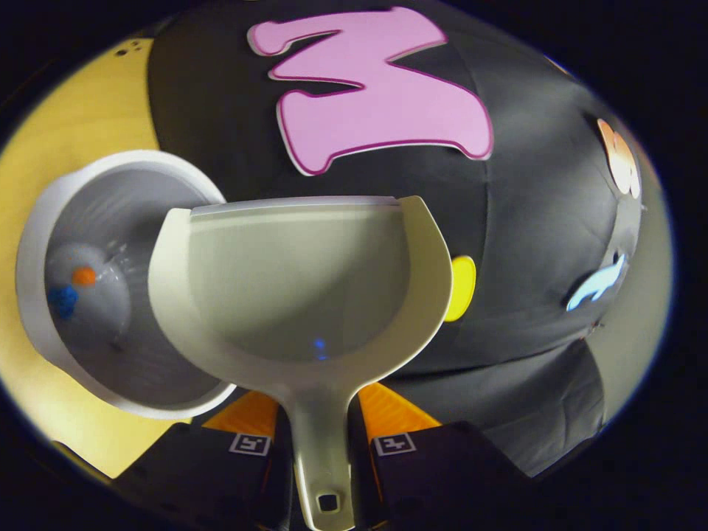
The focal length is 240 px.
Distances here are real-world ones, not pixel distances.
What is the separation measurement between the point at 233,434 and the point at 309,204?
17.5 cm

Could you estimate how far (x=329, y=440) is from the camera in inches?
3.12

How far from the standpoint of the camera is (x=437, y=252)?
0.555 feet

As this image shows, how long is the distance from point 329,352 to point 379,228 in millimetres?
112

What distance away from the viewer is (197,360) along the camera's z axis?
0.317ft

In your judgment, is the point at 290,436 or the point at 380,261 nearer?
the point at 290,436

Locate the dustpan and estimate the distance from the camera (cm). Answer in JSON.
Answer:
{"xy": [297, 295], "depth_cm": 16.4}

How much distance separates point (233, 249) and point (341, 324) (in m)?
0.103

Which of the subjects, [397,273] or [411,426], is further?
[397,273]

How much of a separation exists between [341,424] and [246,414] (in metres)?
0.046

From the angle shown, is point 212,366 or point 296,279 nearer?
point 212,366

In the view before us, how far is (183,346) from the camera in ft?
0.322

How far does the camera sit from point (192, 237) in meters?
0.155

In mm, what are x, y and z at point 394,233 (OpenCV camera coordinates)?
(33, -29, 188)

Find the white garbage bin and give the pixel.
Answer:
(40,221)

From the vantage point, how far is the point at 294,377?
120mm

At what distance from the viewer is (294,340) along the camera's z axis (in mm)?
153

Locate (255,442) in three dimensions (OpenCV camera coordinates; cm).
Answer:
(-3.3, 7.5, 5.8)

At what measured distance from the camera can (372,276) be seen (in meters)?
0.177
